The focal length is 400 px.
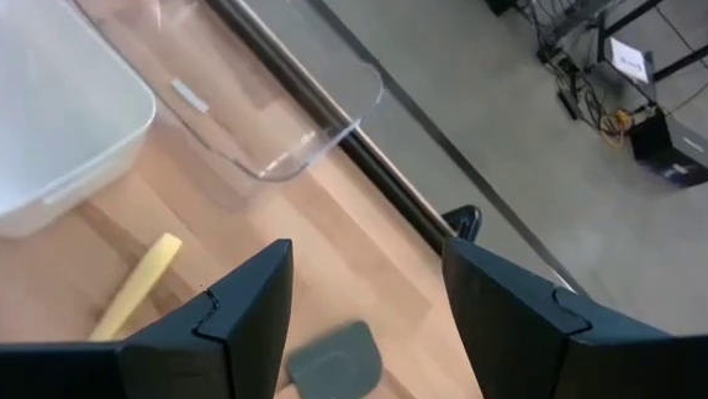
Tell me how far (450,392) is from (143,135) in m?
0.368

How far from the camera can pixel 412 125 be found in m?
1.734

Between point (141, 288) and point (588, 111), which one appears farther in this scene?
point (588, 111)

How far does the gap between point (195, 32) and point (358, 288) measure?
0.315m

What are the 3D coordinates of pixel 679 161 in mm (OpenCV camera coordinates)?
(1952, -231, 2465)

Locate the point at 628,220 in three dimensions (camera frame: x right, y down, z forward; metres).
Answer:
(1.509, 0.114, 2.258)

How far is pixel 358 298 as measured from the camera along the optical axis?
1.310ft

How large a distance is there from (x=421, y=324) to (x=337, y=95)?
10.36 inches

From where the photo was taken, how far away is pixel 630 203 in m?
2.335

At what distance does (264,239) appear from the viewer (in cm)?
37.4

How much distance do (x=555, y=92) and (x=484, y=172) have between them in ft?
3.165

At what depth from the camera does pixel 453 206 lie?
5.498ft

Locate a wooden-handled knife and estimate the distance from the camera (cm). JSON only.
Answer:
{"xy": [137, 284], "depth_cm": 30.2}

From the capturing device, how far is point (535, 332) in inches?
2.76

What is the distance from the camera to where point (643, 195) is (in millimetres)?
2418

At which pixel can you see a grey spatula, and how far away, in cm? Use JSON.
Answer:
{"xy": [334, 366], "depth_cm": 36.1}

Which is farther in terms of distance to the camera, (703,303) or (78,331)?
(703,303)

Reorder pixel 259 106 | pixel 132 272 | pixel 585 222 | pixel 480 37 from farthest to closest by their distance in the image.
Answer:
pixel 480 37
pixel 585 222
pixel 259 106
pixel 132 272

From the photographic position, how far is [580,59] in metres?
2.605
